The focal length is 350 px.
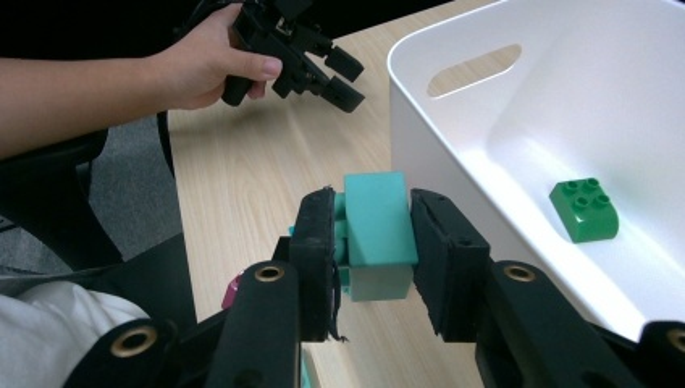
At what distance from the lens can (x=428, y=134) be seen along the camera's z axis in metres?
0.179

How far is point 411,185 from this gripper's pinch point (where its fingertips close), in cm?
14.2

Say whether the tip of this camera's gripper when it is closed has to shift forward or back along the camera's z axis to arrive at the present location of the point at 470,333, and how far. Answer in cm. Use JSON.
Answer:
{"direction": "back", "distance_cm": 3.4}

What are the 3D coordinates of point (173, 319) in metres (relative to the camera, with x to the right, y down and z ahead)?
(-0.167, 0.125, 0.348)

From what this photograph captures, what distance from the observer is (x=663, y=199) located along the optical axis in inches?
10.16

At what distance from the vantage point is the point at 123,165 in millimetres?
1241

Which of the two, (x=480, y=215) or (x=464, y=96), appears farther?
(x=464, y=96)

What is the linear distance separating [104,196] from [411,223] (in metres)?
1.343

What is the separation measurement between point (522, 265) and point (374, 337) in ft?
0.682

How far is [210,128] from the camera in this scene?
40.9 centimetres

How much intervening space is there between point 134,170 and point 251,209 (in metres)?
1.094

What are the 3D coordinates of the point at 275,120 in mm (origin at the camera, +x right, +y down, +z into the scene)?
(-77, -85, 406)

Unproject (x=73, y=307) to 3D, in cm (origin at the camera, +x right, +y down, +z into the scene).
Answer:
(-24.8, 10.6, 32.2)

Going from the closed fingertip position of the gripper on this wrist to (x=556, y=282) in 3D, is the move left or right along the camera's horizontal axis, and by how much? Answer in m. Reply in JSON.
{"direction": "right", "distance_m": 0.063}

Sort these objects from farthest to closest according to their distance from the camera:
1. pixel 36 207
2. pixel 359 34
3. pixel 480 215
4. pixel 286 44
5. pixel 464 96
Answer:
pixel 359 34 → pixel 36 207 → pixel 286 44 → pixel 464 96 → pixel 480 215

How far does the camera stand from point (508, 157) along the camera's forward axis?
0.332m

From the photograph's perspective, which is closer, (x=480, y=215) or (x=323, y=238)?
(x=323, y=238)

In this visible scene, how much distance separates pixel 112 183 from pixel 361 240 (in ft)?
4.462

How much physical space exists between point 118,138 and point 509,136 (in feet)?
4.689

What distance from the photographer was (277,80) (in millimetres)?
338

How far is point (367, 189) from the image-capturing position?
111mm

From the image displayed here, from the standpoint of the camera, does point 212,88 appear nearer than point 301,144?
Yes

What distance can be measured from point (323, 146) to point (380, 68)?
143 mm

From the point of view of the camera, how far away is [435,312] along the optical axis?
0.081 metres

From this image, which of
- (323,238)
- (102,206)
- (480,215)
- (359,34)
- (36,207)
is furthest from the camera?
(102,206)

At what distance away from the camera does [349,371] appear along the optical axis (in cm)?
24.7

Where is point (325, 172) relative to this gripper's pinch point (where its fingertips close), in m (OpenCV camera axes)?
(-0.025, -0.028, 0.242)
